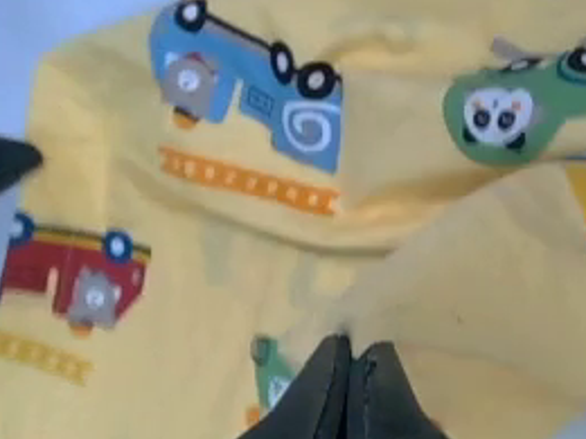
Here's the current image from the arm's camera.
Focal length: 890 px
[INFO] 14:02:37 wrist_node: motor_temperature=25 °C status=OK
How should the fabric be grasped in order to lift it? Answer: Gently pinch a raised fold.
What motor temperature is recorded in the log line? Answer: 25 °C
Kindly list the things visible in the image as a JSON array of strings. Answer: ["yellow printed fabric", "dark gripper"]
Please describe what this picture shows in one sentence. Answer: The picture shows a wrinkled yellow fabric printed with colourful cartoon vehicles and animal faces, with a dark gripper visible at the bottom edge.
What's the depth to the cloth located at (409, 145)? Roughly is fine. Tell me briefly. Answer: It's about 0.36 m away.
